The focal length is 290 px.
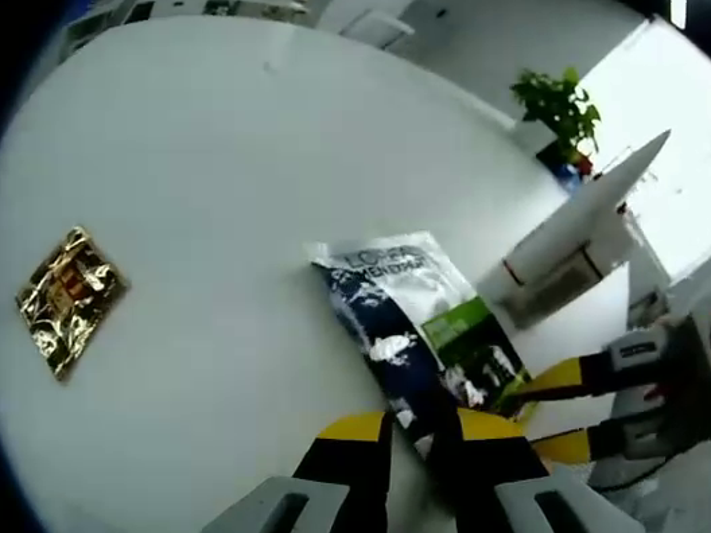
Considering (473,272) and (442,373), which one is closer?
(442,373)

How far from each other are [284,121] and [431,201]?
16.1 centimetres

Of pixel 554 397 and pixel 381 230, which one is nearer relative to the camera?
pixel 554 397

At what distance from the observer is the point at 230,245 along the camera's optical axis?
14.4cm

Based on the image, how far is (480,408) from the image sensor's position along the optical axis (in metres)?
0.133

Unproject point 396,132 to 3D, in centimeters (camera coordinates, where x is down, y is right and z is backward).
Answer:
(-17.0, 4.5, -33.0)

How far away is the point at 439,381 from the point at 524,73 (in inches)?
43.07

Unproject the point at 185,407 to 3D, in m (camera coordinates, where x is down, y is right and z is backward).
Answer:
(0.053, -0.072, -0.090)

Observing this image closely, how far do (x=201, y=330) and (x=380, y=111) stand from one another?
363 mm

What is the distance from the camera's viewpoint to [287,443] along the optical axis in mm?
97

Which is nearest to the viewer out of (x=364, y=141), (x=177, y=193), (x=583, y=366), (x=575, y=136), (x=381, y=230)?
(x=583, y=366)

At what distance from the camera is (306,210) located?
0.596 ft

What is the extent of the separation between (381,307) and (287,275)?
0.053 metres

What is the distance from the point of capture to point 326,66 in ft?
1.377

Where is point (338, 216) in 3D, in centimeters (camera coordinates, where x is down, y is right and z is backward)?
(-3.4, -1.2, -19.1)

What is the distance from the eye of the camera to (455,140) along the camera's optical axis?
0.432 meters

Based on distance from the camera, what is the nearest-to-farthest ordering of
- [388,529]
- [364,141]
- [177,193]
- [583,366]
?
[388,529], [583,366], [177,193], [364,141]

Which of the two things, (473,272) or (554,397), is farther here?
(473,272)

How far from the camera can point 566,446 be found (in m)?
0.100

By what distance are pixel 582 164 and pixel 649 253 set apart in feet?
3.848

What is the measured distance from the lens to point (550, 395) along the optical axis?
0.130 meters

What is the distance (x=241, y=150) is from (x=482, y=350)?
22.2 cm

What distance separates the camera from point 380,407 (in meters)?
0.122
